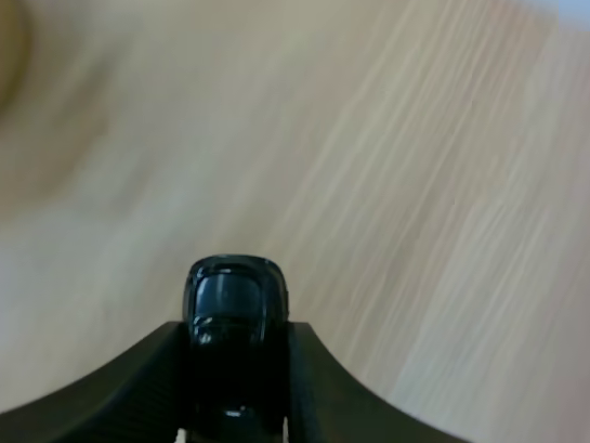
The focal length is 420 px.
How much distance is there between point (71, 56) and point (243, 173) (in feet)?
0.39

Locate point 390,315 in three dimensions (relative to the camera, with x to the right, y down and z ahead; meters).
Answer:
(0.045, 0.045, 0.200)

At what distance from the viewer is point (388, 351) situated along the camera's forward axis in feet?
0.64

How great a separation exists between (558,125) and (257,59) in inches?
6.94

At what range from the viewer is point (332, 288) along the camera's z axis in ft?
0.66

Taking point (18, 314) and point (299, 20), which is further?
point (299, 20)

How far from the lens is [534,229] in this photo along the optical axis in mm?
221

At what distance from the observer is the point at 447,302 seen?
205 millimetres

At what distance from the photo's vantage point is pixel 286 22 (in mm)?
248

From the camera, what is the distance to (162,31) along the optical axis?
238mm

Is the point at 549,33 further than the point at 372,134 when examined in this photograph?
Yes

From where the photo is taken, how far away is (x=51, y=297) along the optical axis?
7.38 inches

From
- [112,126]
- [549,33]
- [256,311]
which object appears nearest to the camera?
[256,311]

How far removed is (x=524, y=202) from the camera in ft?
0.74

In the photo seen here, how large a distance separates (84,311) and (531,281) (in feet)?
0.71

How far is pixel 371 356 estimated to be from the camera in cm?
19.3

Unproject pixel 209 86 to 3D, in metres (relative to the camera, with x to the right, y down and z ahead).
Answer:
(-0.047, -0.074, 0.230)

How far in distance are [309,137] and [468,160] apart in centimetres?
8.8

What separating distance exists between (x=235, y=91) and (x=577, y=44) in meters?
0.21

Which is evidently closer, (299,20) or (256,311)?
(256,311)

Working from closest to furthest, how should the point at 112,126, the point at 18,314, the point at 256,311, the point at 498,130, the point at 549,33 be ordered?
the point at 256,311, the point at 18,314, the point at 112,126, the point at 498,130, the point at 549,33

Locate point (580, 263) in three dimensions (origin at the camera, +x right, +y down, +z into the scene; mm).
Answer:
(147, 22, 218)

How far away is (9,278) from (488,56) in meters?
0.28
